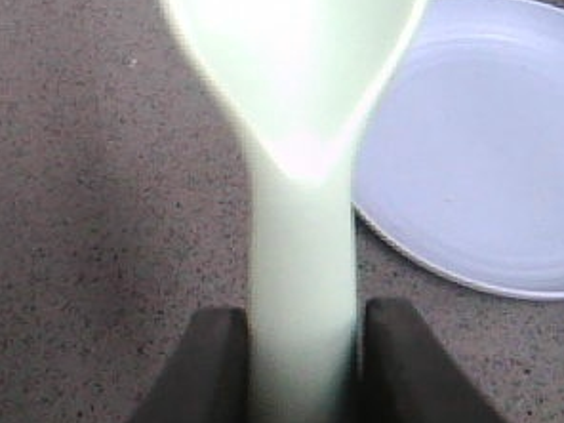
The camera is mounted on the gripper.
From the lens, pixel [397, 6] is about 122 millimetres away.
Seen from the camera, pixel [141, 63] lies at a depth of 589 millimetres.
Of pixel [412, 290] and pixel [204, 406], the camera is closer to pixel [204, 406].
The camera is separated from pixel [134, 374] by 469 millimetres.
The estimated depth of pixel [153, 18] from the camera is 610 millimetres.
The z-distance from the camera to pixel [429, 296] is 502 millimetres.
